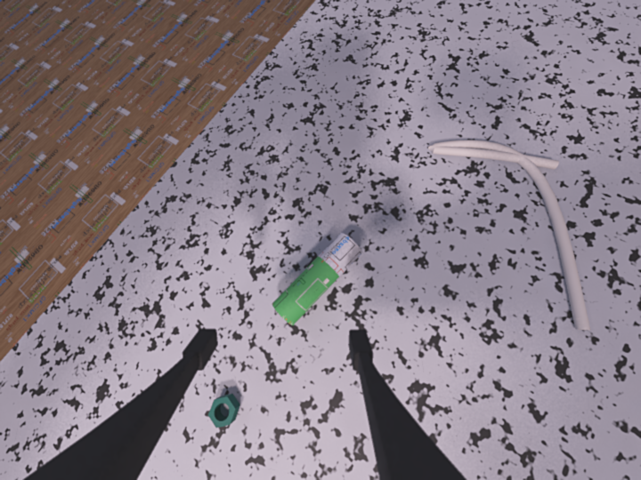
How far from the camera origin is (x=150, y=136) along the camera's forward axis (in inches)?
52.29

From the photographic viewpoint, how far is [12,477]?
0.575ft

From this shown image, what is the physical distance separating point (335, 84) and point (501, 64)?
150 millimetres

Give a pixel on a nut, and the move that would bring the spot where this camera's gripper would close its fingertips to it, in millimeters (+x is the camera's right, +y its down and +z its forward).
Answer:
(217, 412), offset (-50, 67, 46)

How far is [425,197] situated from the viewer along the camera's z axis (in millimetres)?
201

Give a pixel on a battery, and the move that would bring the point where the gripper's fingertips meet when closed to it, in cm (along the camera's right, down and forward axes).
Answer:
(316, 278), offset (1.5, -2.1, 4.8)

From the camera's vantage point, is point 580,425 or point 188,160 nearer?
point 580,425

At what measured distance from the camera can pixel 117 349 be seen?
0.193 m

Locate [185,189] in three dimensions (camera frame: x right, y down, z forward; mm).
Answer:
(-121, -45, 230)

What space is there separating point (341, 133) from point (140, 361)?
0.793 ft

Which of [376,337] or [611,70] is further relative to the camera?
[611,70]

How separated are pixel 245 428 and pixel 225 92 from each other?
5.123 feet

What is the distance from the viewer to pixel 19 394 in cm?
19.2

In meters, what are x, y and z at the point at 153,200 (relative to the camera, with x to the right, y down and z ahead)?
(-0.150, -0.036, 0.230)

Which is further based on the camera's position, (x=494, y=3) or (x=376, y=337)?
(x=494, y=3)

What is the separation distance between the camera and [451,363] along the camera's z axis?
165mm

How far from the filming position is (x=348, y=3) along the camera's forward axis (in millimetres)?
278

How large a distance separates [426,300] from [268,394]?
0.125 m

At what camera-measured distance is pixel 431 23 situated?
255mm
